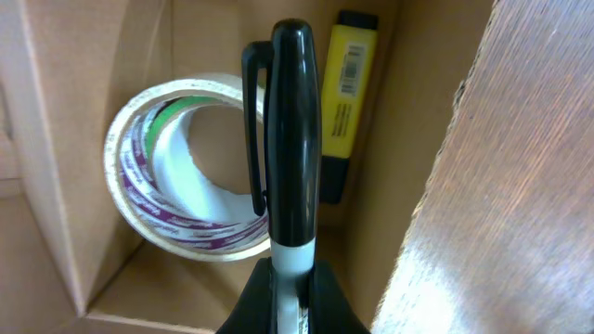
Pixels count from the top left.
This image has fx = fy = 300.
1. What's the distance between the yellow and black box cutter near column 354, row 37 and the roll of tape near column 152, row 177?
about 13.5 cm
